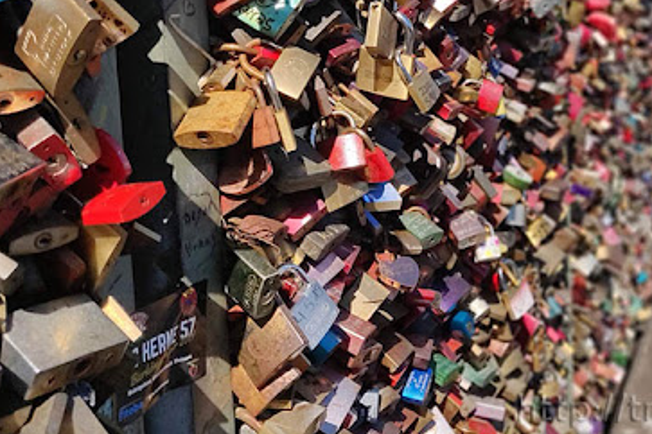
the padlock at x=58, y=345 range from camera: 49.9 cm
